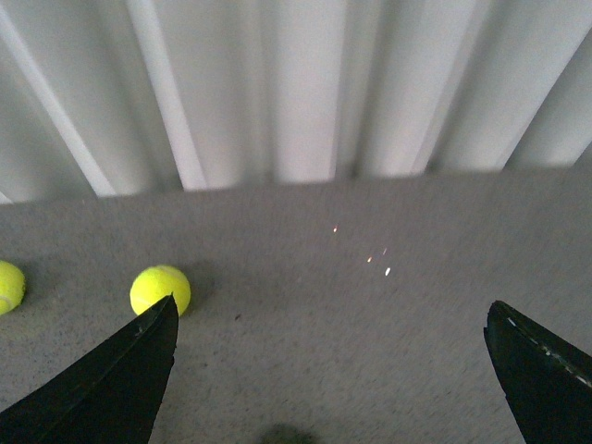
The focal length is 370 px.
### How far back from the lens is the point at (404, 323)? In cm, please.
47.9cm

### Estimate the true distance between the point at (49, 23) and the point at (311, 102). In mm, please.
303mm

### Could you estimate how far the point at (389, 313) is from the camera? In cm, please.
48.8cm

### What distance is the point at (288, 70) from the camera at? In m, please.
0.462m

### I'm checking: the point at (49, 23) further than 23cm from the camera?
yes

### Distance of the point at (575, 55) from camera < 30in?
yes

